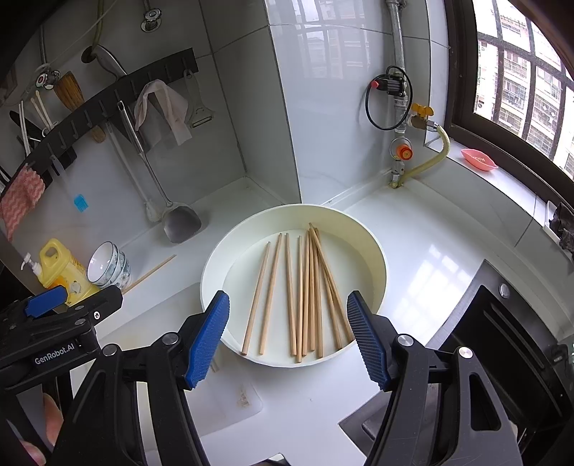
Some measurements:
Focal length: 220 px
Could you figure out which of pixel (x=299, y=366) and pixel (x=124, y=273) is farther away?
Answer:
pixel (x=124, y=273)
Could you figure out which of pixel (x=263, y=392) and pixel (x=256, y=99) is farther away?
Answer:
pixel (x=256, y=99)
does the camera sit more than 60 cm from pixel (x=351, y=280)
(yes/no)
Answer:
no
